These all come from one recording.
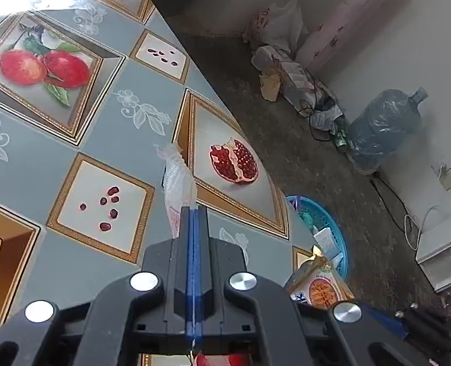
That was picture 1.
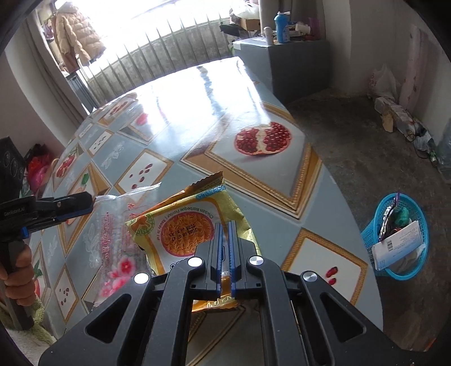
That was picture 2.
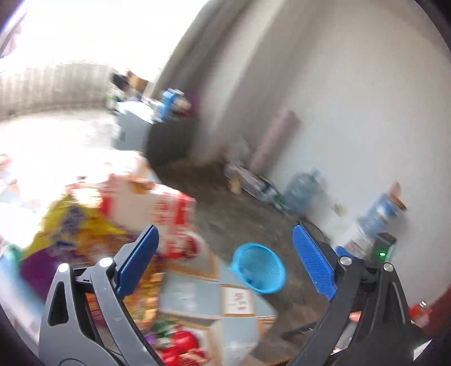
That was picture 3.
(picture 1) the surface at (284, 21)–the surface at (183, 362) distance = 1640 millimeters
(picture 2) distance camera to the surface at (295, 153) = 163 millimeters
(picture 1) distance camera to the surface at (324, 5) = 1617 millimeters
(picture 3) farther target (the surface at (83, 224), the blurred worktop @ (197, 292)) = The blurred worktop @ (197, 292)
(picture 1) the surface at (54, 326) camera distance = 63 millimeters
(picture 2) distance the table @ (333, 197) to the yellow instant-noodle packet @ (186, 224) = 123 millimeters
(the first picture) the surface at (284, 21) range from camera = 1517 millimeters
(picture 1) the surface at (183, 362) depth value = 203 millimeters
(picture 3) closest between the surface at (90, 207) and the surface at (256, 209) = The surface at (90, 207)
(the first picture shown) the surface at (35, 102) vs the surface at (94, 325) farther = The surface at (35, 102)
